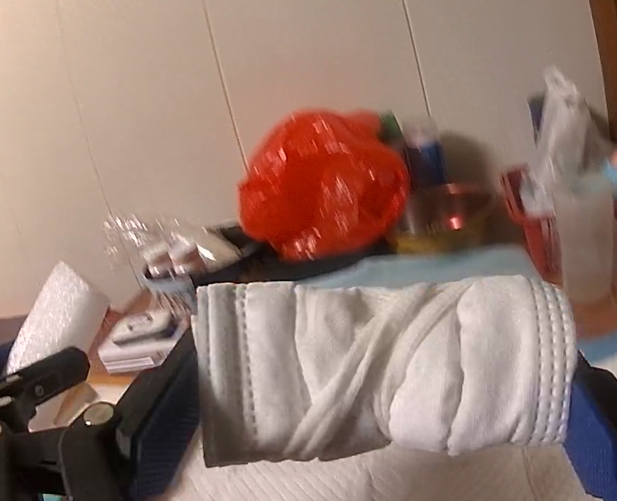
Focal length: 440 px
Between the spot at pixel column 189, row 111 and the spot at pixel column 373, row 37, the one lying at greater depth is the spot at pixel column 189, row 111.
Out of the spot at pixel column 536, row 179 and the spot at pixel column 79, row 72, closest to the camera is the spot at pixel column 536, row 179.
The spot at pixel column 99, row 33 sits 845 millimeters from the camera.
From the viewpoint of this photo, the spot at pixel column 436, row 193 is 734 millimeters away.
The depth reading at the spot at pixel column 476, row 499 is 286 millimeters.
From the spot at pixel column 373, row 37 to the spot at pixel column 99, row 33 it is 631 millimeters.
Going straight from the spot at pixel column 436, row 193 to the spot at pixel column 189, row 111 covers 544 millimeters.
